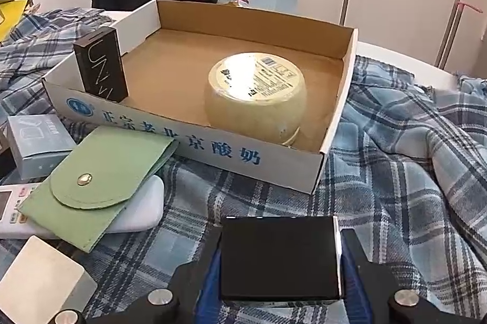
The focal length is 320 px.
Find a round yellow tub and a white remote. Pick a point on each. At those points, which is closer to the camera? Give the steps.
Round yellow tub: pixel (256, 97), depth ≈ 19.8 cm
White remote: pixel (141, 209), depth ≈ 16.3 cm
Compare the depths: 16.3 < 19.8
Closer: white remote
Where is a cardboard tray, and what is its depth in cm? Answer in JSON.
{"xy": [186, 139], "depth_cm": 20.3}
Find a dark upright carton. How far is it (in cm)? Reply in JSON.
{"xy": [102, 68], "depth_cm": 22.6}
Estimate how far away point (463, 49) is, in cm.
129.7
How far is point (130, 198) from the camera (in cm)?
16.0
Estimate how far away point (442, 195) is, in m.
0.20
